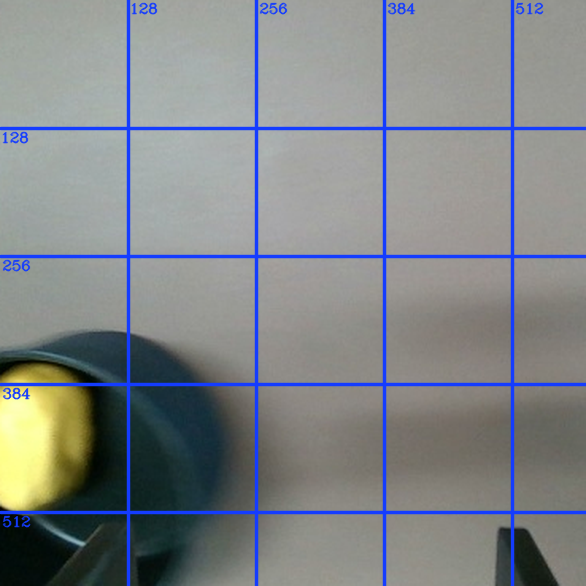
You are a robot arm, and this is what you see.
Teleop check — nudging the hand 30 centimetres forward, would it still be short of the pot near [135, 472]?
No

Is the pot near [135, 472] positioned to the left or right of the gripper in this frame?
Left

